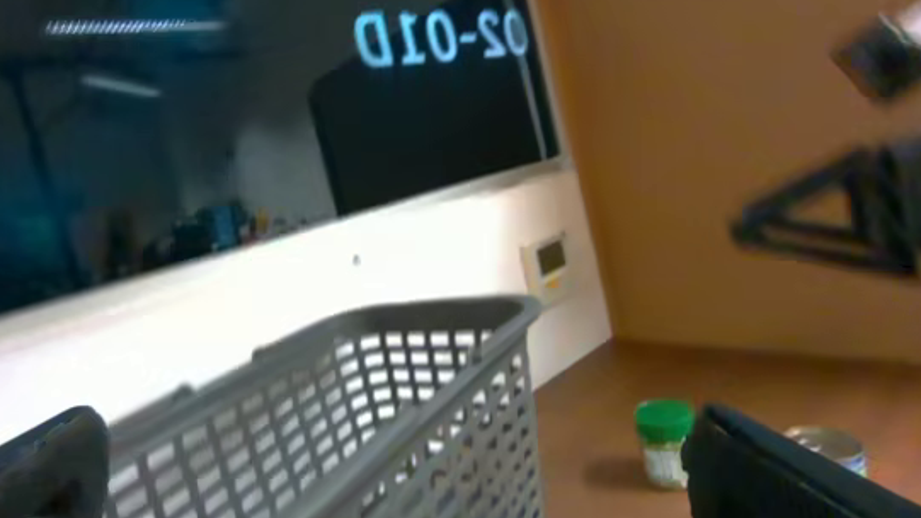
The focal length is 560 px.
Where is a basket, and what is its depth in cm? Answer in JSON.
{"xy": [406, 462], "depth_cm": 36.0}
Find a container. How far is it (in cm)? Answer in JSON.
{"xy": [666, 471], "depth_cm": 9.0}
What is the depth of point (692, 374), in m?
0.92
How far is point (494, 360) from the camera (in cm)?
45.5
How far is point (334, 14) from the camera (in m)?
0.80
